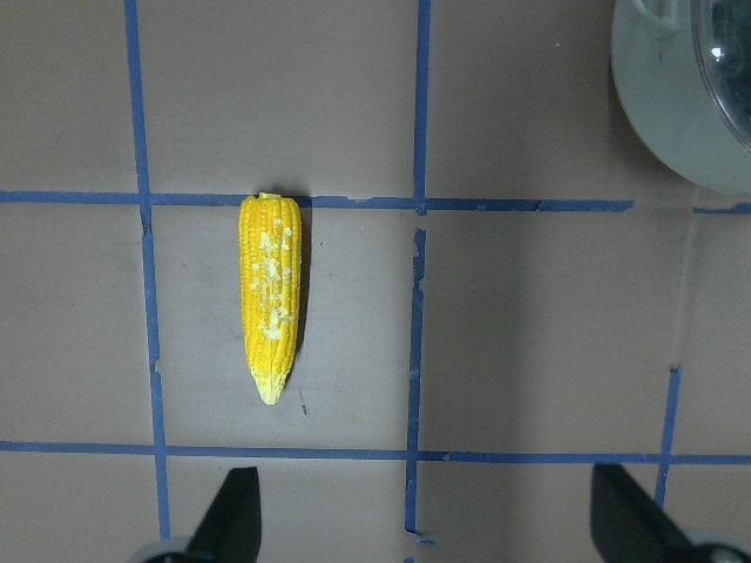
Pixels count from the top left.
For a 2 cm opening, is the corn narrow enough?

no

Length of the corn? (in centimeters) A rough figure will do.

about 19 cm

How far does the camera sit from the corn? (in centimeters) A rough figure will do.

about 43 cm

